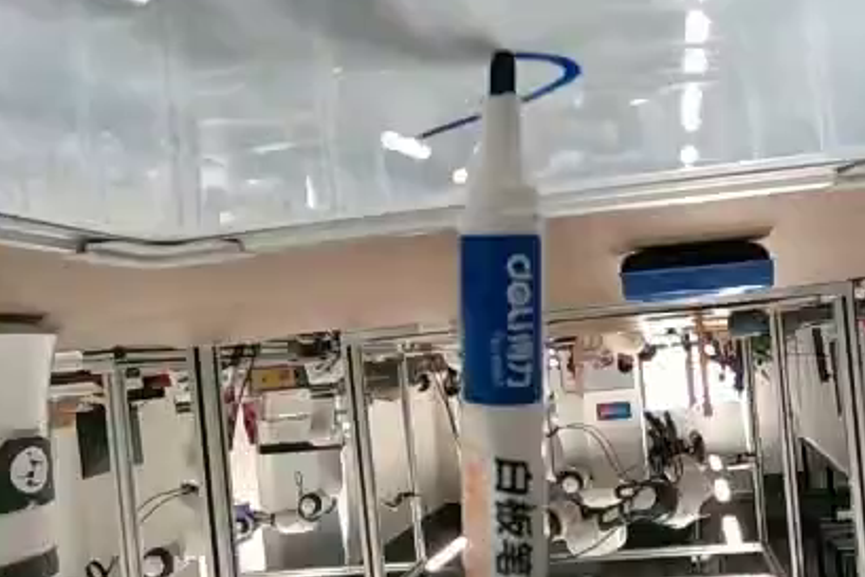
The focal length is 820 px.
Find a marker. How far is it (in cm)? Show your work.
Position in the image: (500, 225)
Endpoints: (461, 440), (539, 439)
Size in pixels = sqrt((539 - 461)^2 + (440 - 439)^2) = 78 px
Physical size: about 1.3 cm
Distance from the camera = focal length * physical size / size in pixels = 820 * 1.3 / 78 = 13.7 cm
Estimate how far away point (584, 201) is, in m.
0.29
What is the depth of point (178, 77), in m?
0.14
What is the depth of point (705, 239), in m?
0.57
